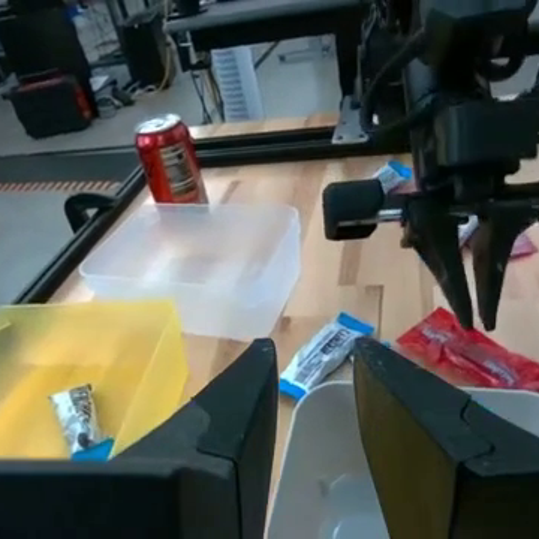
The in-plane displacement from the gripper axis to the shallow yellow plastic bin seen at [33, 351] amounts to 9.0 in left and 6.3 in down.
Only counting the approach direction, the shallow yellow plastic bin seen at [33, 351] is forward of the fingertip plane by 11.5 in.
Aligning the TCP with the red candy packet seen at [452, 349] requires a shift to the right.
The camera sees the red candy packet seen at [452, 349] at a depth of 14.6 in.
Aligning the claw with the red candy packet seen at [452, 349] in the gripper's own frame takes 5.0 in right and 4.9 in down.
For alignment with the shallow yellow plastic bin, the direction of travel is left.
